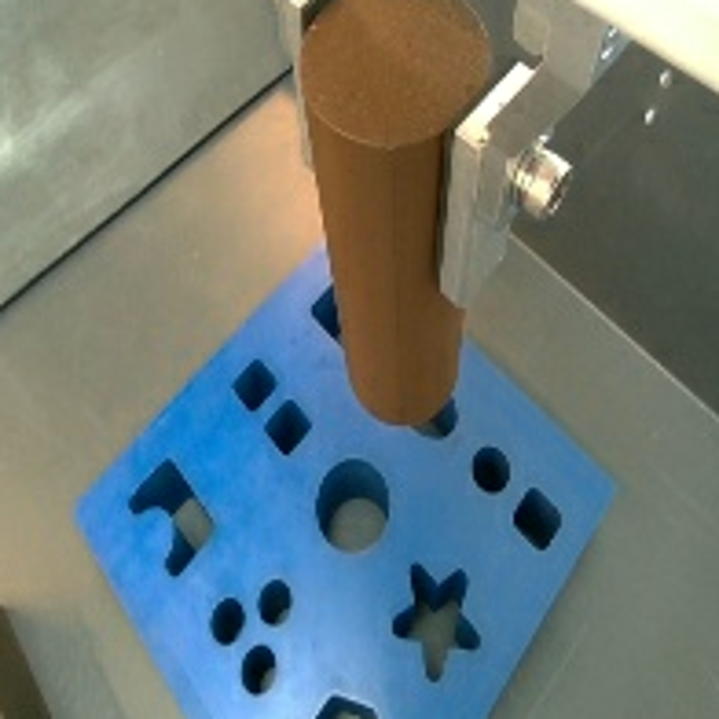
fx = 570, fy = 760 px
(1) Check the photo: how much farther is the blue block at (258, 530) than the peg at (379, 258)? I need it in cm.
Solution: Around 20.3 centimeters deeper.
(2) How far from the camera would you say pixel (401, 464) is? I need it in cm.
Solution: Roughly 34.5 centimeters.
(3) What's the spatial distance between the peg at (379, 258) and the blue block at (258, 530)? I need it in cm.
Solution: Estimated: 23.1 centimeters.
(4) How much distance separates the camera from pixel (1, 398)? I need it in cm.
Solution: Somewhere near 43.3 centimeters.
